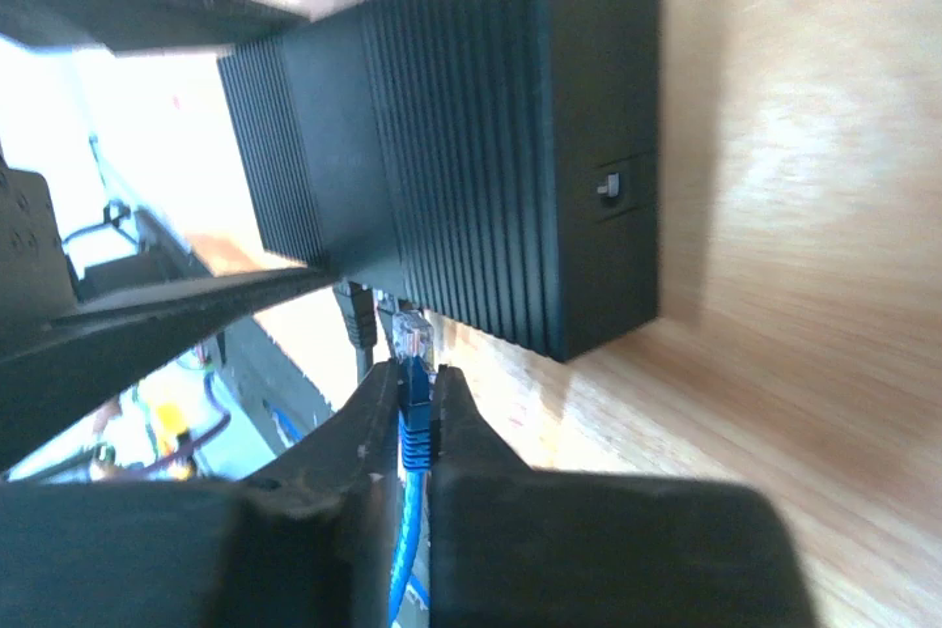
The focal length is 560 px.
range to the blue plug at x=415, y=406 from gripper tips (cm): 1.5
